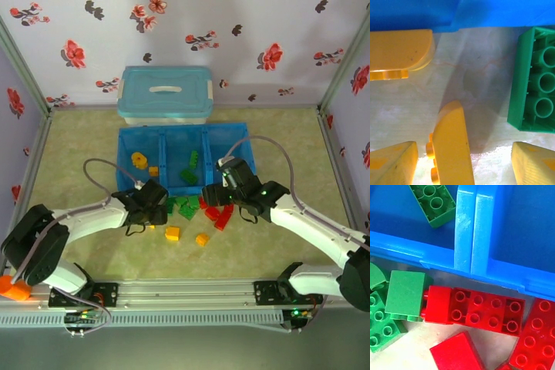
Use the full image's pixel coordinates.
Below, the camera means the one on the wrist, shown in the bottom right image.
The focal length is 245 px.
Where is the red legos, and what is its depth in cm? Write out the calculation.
Pixel: (486, 311)
Opposite edges: (450, 304), (522, 318)
Apparent size = sqrt((522 - 450)**2 + (318 - 304)**2) = 73 px
Real size ~ 6.3 cm
Distance from the camera = focal length * real size / apparent size = 245 * 6.3 / 73 = 21.1 cm
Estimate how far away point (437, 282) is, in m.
0.245
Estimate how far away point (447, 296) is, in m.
0.209
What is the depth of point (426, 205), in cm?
24.9
